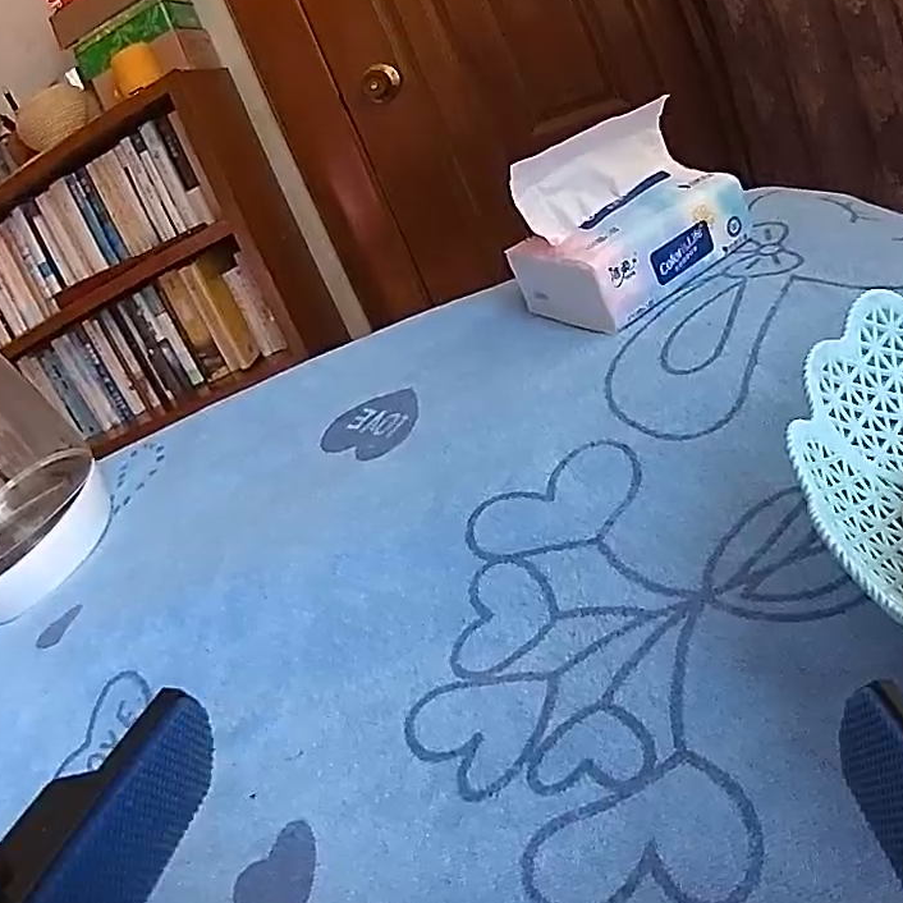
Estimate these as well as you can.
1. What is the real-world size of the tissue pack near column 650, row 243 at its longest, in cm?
15.1
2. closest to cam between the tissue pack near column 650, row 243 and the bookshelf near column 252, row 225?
tissue pack
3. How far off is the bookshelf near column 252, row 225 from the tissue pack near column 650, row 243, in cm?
95.6
